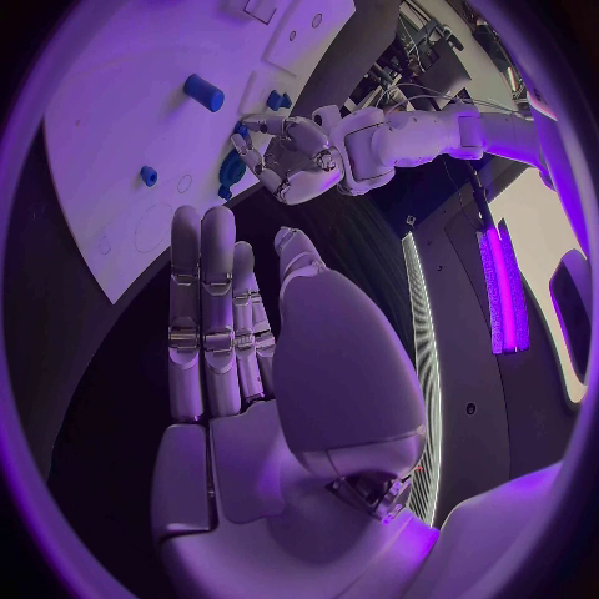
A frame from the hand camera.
[INFO] the surface at x=429, y=353 z distance from camera: 1.76 m.
[INFO] estimated depth of the surface at x=226, y=199: 0.28 m.
[INFO] the surface at x=165, y=210 observed depth: 0.18 m.
[INFO] the surface at x=426, y=275 z-depth: 2.39 m.
[INFO] distance camera to the surface at x=424, y=293: 2.28 m.
[INFO] the surface at x=345, y=235 distance from lens: 1.44 m.
[INFO] distance from camera to the surface at x=388, y=252: 2.16 m.
